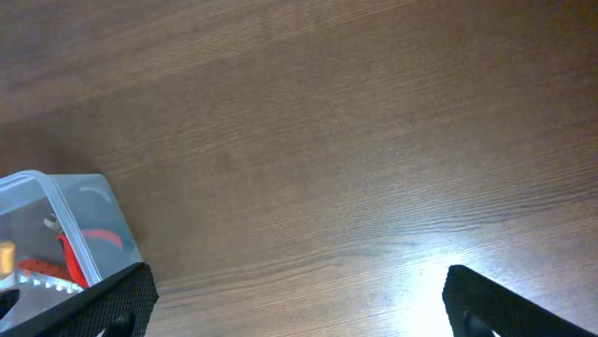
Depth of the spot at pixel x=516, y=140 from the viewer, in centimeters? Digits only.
35.3
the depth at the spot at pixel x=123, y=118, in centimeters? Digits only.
36.1
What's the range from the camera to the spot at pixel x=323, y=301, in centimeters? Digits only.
37.2
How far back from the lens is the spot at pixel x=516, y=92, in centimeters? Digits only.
34.9
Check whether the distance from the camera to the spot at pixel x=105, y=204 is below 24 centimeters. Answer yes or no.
no
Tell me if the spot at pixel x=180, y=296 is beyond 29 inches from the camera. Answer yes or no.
no
